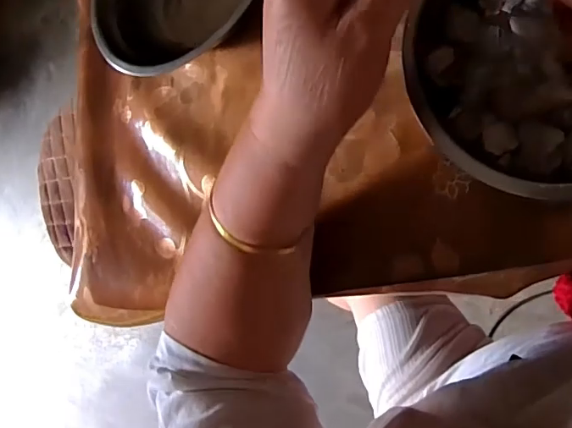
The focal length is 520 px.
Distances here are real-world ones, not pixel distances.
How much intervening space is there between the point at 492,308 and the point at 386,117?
79.1 centimetres

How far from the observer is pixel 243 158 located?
0.841ft

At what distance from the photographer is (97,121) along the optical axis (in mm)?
454

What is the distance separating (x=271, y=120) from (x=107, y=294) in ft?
0.941

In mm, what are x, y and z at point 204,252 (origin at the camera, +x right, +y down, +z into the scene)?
(-48, 22, 295)

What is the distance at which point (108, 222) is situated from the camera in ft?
1.453

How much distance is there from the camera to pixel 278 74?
0.218m

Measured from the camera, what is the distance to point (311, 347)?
45.92 inches

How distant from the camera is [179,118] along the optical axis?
410mm

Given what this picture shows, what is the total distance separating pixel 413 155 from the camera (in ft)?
1.075

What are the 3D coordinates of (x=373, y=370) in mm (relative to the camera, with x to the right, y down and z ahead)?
(93, 183, 589)

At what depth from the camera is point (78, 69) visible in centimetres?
47.8

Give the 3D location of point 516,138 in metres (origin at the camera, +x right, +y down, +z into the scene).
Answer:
(0.126, -0.042, 0.266)

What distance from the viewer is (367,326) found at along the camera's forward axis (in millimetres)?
614
